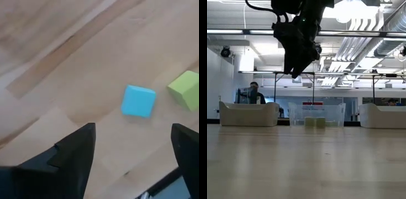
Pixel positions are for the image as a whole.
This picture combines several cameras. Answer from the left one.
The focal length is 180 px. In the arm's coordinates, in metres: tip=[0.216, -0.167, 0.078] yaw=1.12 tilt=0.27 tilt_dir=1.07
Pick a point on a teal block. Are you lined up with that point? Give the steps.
Teal block: pixel (139, 100)
Spot straight below the gripper: (107, 89)
Error right in the picture ≈ 0.034 m
Error up in the picture ≈ -0.013 m
Picture right, in the arm's axes = (cos(yaw), sin(yaw)) = (cos(1.12), sin(1.12)) = (0.436, 0.900)
Picture up, in the arm's axes = (-sin(yaw), cos(yaw)) = (-0.900, 0.436)
Move = error right × picture right + error up × picture up = 0.034 × (0.436, 0.900) + (-0.013) × (-0.900, 0.436) = (0.027, 0.025) m
Goal = tip + move = (0.216, -0.167) + (0.027, 0.025) = (0.243, -0.142) m
Distance to move = √(0.027² + 0.025²) = 0.037 m
Lined up (within 0.02 m)? 0.037 ≥ 0.02, so no
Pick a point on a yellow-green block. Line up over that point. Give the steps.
Yellow-green block: pixel (189, 89)
Spot straight below the gripper: (107, 89)
Error right in the picture ≈ 0.080 m
Error up in the picture ≈ 0.002 m
Picture right, in the arm's axes = (cos(yaw), sin(yaw)) = (cos(1.12), sin(1.12)) = (0.436, 0.900)
Picture up, in the arm's axes = (-sin(yaw), cos(yaw)) = (-0.900, 0.436)
Move = error right × picture right + error up × picture up = 0.080 × (0.436, 0.900) + 0.002 × (-0.900, 0.436) = (0.033, 0.073) m
Goal = tip + move = (0.216, -0.167) + (0.033, 0.073) = (0.249, -0.094) m
Distance to move = √(0.033² + 0.073²) = 0.080 m
Lined up before the move (within 0.02 m)? 0.080 ≥ 0.02, so no
